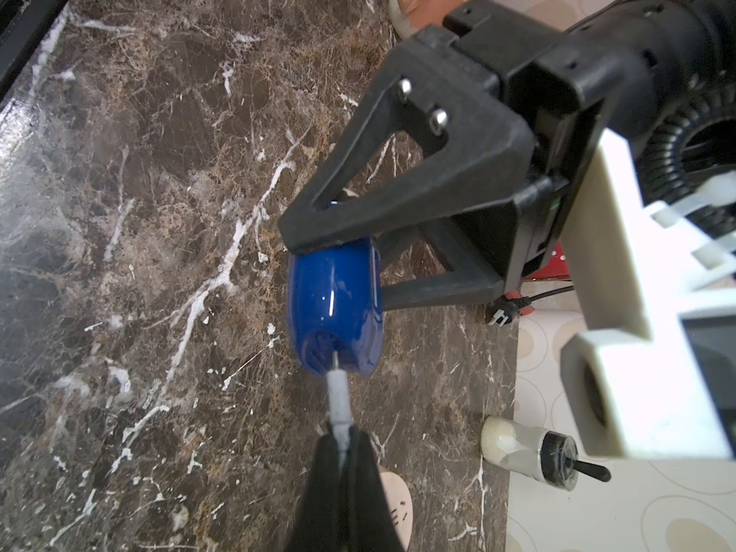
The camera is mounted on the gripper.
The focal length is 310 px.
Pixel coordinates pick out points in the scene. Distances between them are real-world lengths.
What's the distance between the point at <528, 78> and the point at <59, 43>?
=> 11.8 in
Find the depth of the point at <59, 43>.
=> 7.8 in
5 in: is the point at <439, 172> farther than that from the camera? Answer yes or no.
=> no
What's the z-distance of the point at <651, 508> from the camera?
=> 18.1 in
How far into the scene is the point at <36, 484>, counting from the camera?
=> 6.8 in
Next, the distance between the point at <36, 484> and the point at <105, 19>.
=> 11.9 in
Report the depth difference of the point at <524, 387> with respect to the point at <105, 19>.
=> 15.6 in
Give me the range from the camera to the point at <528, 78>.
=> 3.7 in
